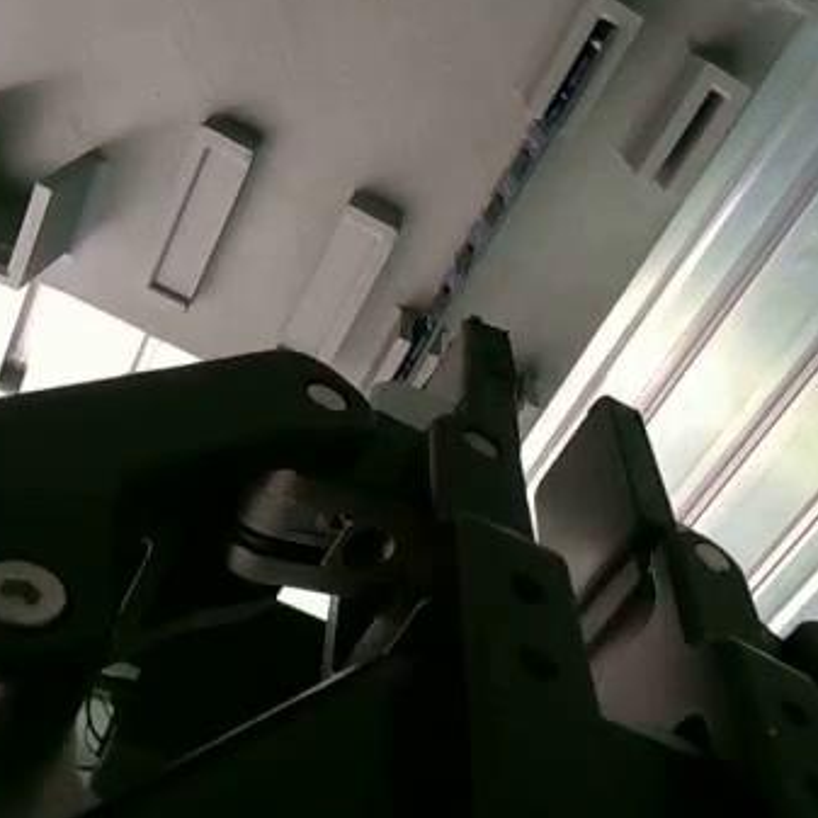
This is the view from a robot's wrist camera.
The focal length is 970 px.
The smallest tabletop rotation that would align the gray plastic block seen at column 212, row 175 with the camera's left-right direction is 64 degrees.
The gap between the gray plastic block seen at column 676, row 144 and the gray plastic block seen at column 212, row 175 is 10.5 centimeters.
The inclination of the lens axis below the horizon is 64 degrees.
